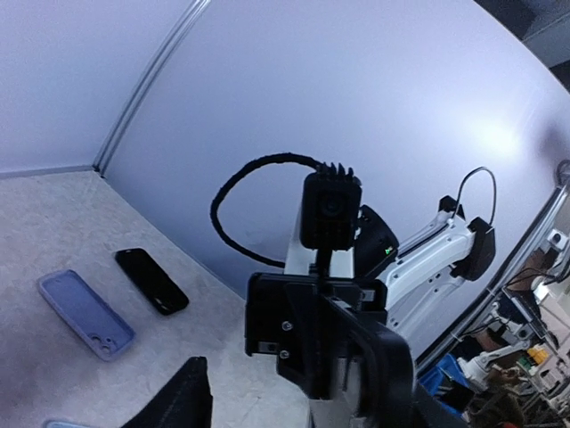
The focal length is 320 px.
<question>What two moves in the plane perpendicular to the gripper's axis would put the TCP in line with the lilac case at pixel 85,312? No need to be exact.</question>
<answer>28 cm to the left; 19 cm down</answer>
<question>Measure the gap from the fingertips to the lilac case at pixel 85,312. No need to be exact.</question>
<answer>40 cm</answer>
